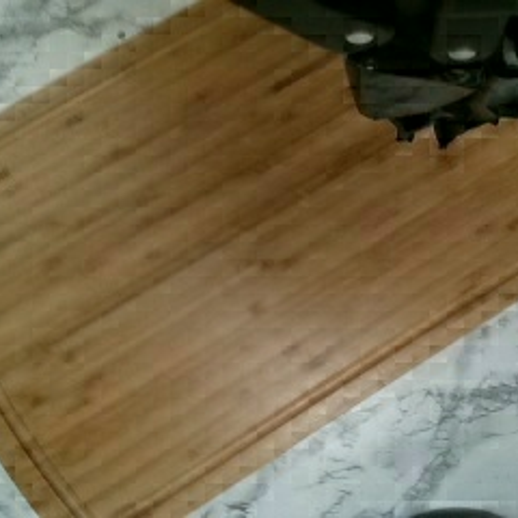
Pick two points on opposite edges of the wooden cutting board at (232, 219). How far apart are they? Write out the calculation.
Real span ~ 29.0 cm
Edge pixels: (129, 43), (344, 410)
Span in the image = sqrt((344 - 129)**2 + (410 - 43)**2) = 425 px
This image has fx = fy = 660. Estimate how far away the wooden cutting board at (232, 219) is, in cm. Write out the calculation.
Depth = focal length * real span / span in the image = 660 * 29.0 / 425 = 45.0 cm
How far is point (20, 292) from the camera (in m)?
0.432
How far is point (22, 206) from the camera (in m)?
0.443
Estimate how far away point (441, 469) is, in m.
0.425
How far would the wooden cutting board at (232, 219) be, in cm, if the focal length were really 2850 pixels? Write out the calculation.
Depth = focal length * real span / span in the image = 2850 * 29.0 / 425 = 194.5 cm
